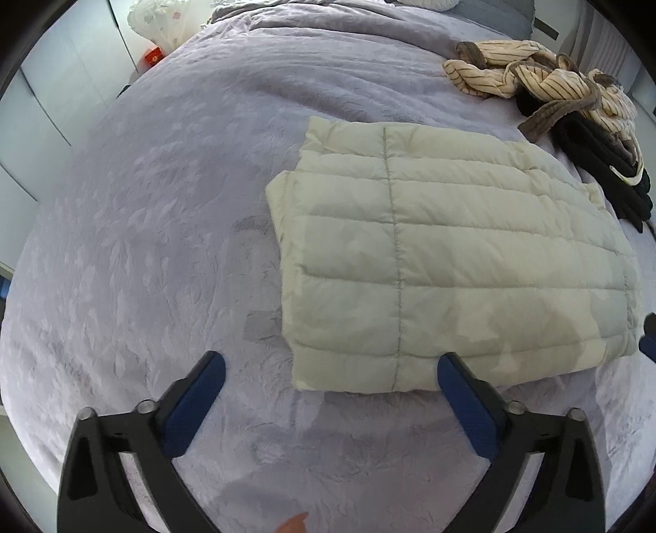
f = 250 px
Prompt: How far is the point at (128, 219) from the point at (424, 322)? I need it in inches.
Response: 13.3 inches.

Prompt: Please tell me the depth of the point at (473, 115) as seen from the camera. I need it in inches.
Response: 12.1 inches.

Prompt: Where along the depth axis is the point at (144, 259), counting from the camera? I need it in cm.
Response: 21.3 centimetres.

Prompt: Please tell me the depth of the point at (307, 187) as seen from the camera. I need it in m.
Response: 0.195 metres.

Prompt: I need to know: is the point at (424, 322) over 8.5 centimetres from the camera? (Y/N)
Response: Y.

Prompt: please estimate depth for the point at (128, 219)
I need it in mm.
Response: 233 millimetres.

